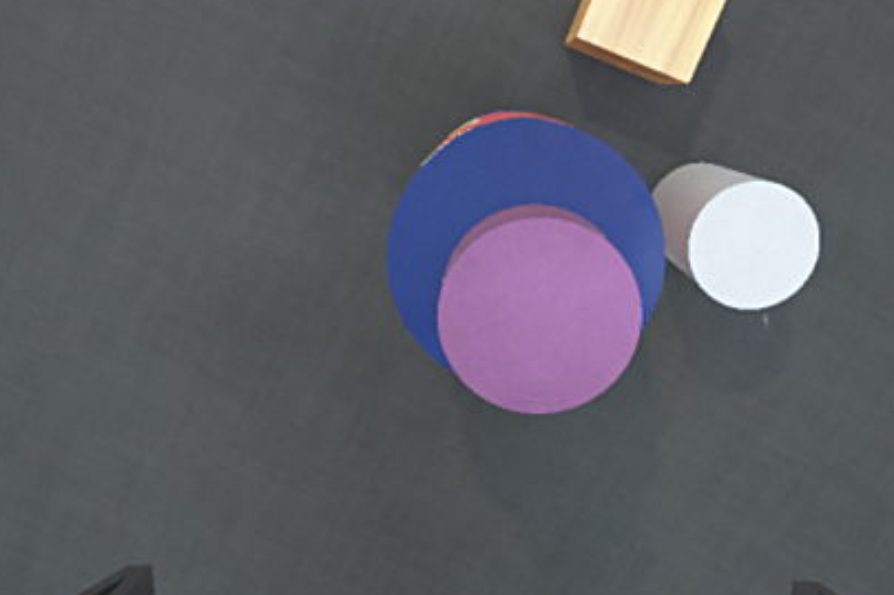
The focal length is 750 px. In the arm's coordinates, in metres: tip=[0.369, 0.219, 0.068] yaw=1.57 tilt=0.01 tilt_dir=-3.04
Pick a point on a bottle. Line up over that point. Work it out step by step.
Bottle: at (532, 266)
Where the gripper would land: (480, 296)
Error right in the image ≈ 0.008 m
Error up in the image ≈ 0.039 m
Image right, in the arm's axes = (cos(yaw), sin(yaw)) = (cos(1.57), sin(1.57)) = (0.001, 1.000)
Image up, in the arm's axes = (-sin(yaw), cos(yaw)) = (-1.000, 0.001)
Move = error right * image right + error up * image up = 0.008 * (0.001, 1.000) + 0.039 * (-1.000, 0.001) = (-0.039, 0.008) m
Target = tip + move = (0.369, 0.219) + (-0.039, 0.008) = (0.330, 0.227) m
Distance to move = sqrt((-0.039)^2 + 0.008^2) = 0.040 m
Lined up before the move (within 0.02 m)? 0.040 >= 0.02, so no
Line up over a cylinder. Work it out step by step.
Cylinder: at (737, 233)
Where the gripper would land: (480, 296)
Error right in the image ≈ 0.063 m
Error up in the image ≈ 0.031 m
Image right, in the arm's axes = (cos(yaw), sin(yaw)) = (cos(1.57), sin(1.57)) = (0.001, 1.000)
Image up, in the arm's axes = (-sin(yaw), cos(yaw)) = (-1.000, 0.001)
Move = error right * image right + error up * image up = 0.063 * (0.001, 1.000) + 0.031 * (-1.000, 0.001) = (-0.031, 0.063) m
Target = tip + move = (0.369, 0.219) + (-0.031, 0.063) = (0.338, 0.282) m
Distance to move = sqrt((-0.031)^2 + 0.063^2) = 0.070 m
Lined up before the move (within 0.02 m)? 0.070 >= 0.02, so no
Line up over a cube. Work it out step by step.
Cube: at (651, 3)
Where the gripper would land: (480, 296)
Error right in the image ≈ 0.042 m
Error up in the image ≈ 0.087 m
Image right, in the arm's axes = (cos(yaw), sin(yaw)) = (cos(1.57), sin(1.57)) = (0.001, 1.000)
Image up, in the arm's axes = (-sin(yaw), cos(yaw)) = (-1.000, 0.001)
Move = error right * image right + error up * image up = 0.042 * (0.001, 1.000) + 0.087 * (-1.000, 0.001) = (-0.087, 0.042) m
Target = tip + move = (0.369, 0.219) + (-0.087, 0.042) = (0.282, 0.261) m
Distance to move = sqrt((-0.087)^2 + 0.042^2) = 0.097 m
Lined up before the move (within 0.02 m)? 0.097 >= 0.02, so no
